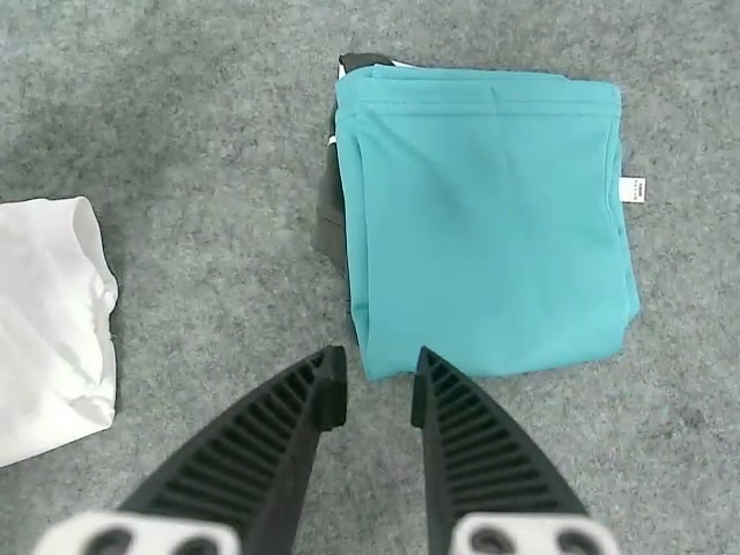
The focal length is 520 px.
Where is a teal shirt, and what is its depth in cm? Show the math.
Pixel: (486, 221)
Opposite edges: (474, 70), (501, 375)
Span in the image = √((501 − 474)² + (375 − 70)²) = 306 px
Real span ≈ 16.4 cm
Depth = focal length × real span ÷ span in the image = 520 × 16.4 ÷ 306 = 27.9 cm
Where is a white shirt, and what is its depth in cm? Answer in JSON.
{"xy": [46, 325], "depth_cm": 28.8}
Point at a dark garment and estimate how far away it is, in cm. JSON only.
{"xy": [330, 221], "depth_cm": 29.5}
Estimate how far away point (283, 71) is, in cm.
31.8
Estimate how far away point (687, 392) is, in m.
0.321
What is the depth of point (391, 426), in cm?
30.1
